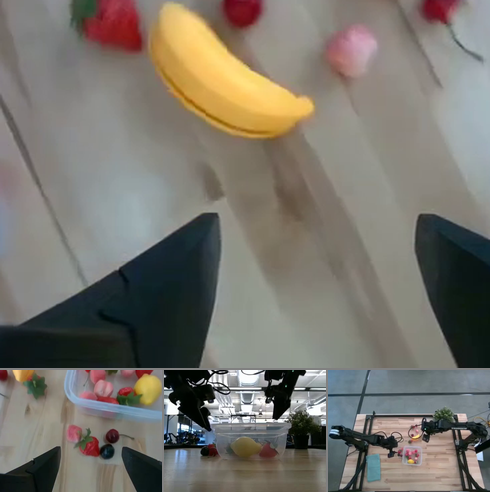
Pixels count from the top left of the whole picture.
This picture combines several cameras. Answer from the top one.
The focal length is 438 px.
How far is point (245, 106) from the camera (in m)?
0.219
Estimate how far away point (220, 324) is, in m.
0.237
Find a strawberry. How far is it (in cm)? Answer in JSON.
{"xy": [109, 16], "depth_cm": 21.3}
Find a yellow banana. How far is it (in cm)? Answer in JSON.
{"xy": [220, 87], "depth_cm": 21.7}
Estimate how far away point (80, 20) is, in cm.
21.3
